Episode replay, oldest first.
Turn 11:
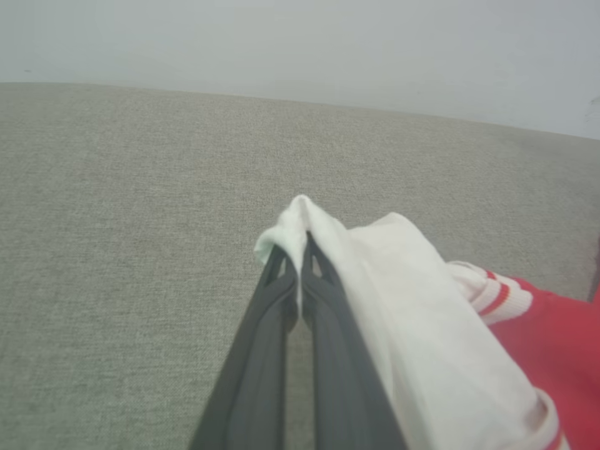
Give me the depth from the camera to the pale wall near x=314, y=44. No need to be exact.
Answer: 490 mm
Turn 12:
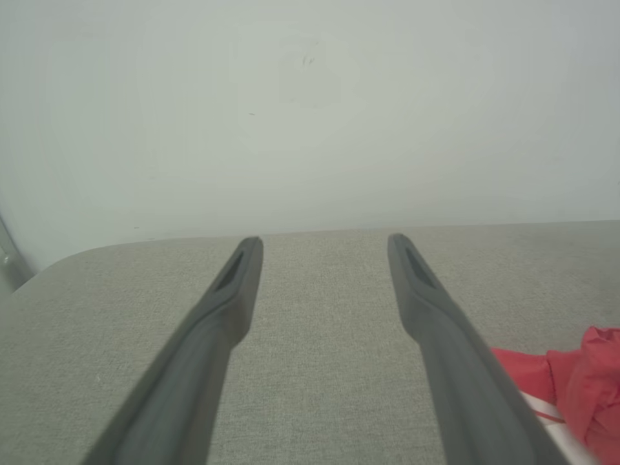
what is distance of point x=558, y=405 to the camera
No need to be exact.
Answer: 198 mm
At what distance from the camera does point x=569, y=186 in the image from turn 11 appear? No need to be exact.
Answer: 311 mm
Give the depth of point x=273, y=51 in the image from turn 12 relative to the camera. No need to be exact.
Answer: 544 mm
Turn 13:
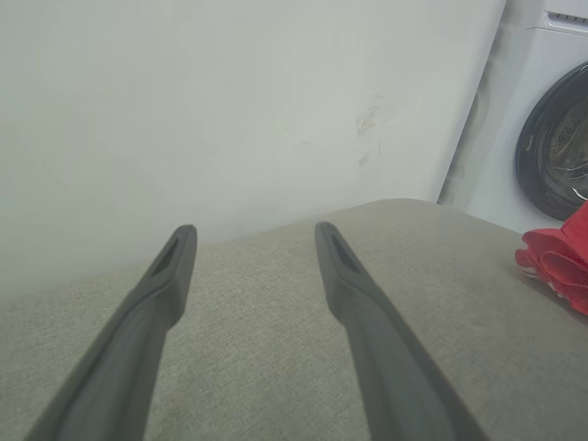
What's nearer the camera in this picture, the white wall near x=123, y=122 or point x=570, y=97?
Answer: the white wall near x=123, y=122
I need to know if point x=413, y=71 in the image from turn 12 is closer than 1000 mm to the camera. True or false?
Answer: true
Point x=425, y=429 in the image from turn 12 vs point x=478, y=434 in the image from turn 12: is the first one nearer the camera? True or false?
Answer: false
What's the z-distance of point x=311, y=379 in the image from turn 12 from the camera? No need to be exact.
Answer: 265 mm
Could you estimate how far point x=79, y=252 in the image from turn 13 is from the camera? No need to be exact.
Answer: 385 mm
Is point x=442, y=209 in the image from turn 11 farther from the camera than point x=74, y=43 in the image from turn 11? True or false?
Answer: false
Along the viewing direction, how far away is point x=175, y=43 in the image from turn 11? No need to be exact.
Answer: 473 mm
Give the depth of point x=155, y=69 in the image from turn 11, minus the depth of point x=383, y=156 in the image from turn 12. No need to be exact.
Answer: -129 mm
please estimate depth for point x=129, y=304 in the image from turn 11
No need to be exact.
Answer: 161 mm
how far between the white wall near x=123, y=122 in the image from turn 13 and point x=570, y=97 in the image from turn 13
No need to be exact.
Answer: 1041 mm
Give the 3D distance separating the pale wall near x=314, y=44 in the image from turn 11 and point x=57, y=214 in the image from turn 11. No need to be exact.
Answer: 453 mm
